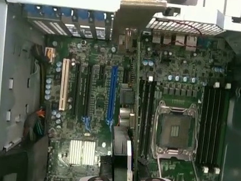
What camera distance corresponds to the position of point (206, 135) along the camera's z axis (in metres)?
0.403

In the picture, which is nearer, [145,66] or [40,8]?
[40,8]

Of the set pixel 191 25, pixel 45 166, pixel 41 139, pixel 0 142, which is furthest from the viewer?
pixel 45 166

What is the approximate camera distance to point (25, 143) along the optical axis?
29.7 centimetres

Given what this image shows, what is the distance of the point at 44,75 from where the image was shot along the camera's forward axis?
0.377 meters

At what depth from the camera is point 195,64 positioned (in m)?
0.399

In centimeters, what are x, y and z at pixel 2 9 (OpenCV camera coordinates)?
(-12.5, -8.6, 23.4)

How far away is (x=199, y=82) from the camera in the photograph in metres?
0.401

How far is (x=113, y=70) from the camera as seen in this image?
1.250 ft

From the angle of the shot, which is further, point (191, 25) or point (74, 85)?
point (74, 85)

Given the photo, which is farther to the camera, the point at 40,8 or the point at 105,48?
the point at 105,48

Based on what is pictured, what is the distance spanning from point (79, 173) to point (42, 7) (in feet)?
0.909

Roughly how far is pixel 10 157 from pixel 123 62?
22.8 centimetres

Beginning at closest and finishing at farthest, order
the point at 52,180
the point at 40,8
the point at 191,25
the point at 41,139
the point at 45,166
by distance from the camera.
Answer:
1. the point at 40,8
2. the point at 191,25
3. the point at 41,139
4. the point at 45,166
5. the point at 52,180

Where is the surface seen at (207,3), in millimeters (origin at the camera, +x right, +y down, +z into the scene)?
(158, -158, 417)

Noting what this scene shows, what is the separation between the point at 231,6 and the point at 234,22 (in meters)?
0.183

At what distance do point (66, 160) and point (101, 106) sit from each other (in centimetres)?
11.3

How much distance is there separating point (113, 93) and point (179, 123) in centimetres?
12.7

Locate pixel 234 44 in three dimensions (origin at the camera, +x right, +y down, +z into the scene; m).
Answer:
(0.167, -0.067, 0.336)

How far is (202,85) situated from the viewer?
0.401m

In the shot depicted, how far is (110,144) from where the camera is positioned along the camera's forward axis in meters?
0.394

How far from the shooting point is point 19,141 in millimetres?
301

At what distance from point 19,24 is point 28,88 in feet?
0.322
